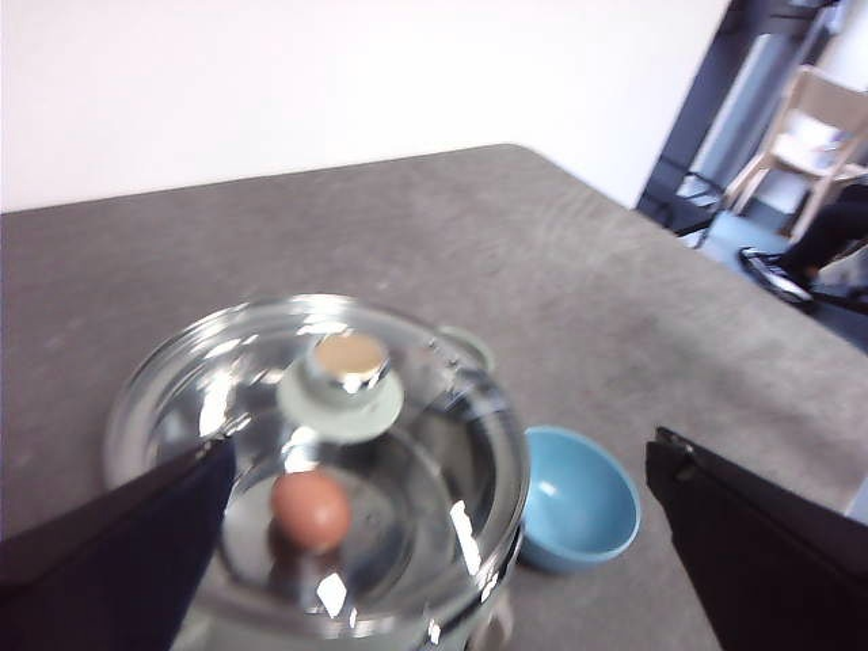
Tell me: which way should the gripper move sideways to line up with the brown egg, left or right?
left
What 3D move in camera directions (left/right, up/down, forward/back) takes the brown egg at pixel (x=323, y=522) to the position of the lid at pixel (x=335, y=385)?
0.7 inches right / 3.5 inches up / 2.2 inches back
